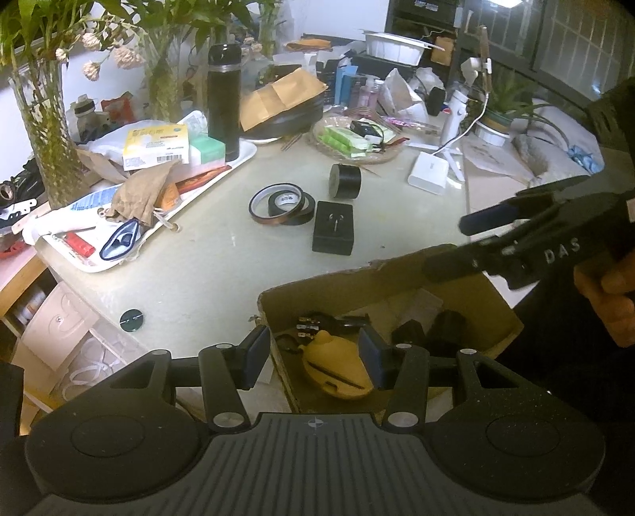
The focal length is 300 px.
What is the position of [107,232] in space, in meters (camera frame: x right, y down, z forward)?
(-0.266, -0.042, 0.310)

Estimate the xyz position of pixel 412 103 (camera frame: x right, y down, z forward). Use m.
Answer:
(0.284, -0.467, 0.734)

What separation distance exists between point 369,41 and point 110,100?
905 mm

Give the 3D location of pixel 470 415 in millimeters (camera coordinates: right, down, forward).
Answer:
(37, 36, 57)

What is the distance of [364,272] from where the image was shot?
289 mm

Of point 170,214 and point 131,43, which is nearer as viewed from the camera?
point 131,43

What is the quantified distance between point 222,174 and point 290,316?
32.3 centimetres

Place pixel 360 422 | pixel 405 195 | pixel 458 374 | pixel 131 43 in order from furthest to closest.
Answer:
pixel 405 195
pixel 131 43
pixel 458 374
pixel 360 422

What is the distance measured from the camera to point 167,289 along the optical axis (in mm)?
331

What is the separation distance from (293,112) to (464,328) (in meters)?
0.553

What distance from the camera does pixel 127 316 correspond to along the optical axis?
0.289 meters

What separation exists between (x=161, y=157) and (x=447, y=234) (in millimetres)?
485

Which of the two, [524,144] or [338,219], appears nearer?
[338,219]

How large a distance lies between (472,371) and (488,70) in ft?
2.229

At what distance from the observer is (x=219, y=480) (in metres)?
0.041

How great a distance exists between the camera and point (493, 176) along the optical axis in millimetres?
1197

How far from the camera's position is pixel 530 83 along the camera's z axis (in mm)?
1326

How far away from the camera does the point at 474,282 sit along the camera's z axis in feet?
0.968

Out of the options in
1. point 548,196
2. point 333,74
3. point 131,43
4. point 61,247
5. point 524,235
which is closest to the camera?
point 524,235

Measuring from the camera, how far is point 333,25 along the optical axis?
3.845 ft

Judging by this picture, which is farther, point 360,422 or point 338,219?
point 338,219

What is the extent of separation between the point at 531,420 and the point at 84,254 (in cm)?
48.1

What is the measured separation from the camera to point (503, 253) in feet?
0.411
